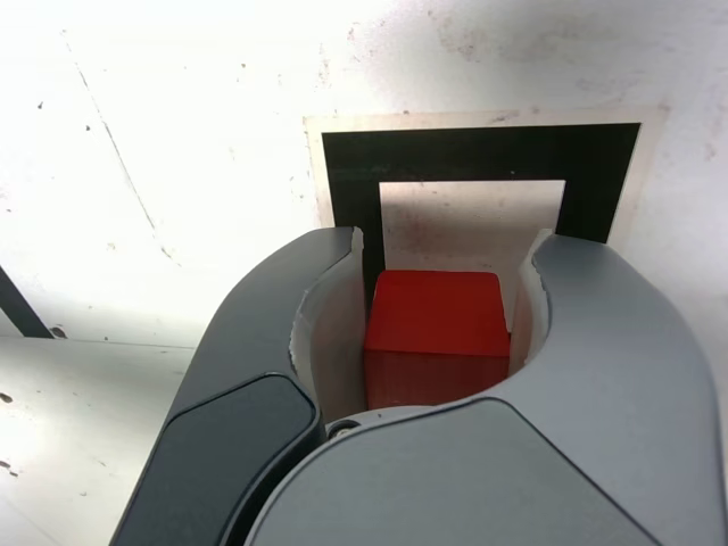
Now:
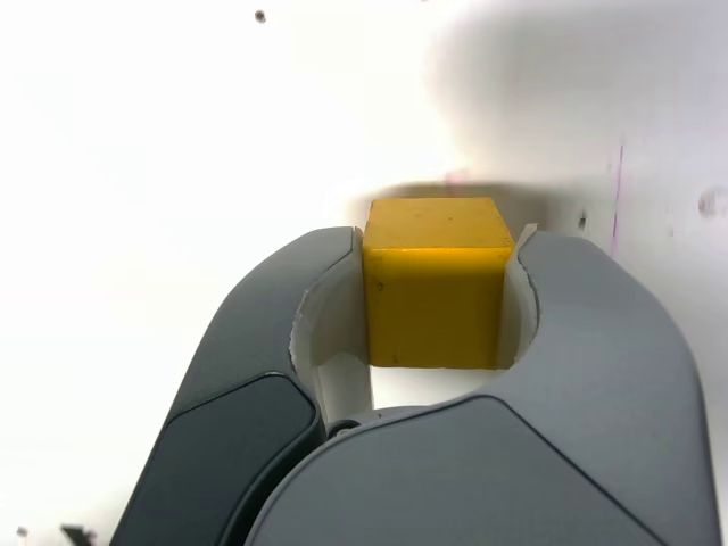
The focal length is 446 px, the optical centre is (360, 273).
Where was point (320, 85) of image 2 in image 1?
out of view
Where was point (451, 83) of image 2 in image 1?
out of view
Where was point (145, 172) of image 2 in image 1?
out of view
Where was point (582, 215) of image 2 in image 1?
out of view
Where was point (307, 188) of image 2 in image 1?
out of view
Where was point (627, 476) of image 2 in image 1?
on the gripper
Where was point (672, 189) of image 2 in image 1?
out of view
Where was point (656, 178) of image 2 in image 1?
out of view
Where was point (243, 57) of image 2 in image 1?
out of view
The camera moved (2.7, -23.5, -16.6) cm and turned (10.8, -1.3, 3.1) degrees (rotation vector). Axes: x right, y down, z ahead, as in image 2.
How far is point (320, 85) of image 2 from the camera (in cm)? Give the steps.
Match in image 1: out of view, so can't triangulate
Depth by eye ≈ 16.3 cm
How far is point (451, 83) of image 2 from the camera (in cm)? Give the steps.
Match in image 1: out of view, so can't triangulate
Depth by eye ≈ 15.6 cm
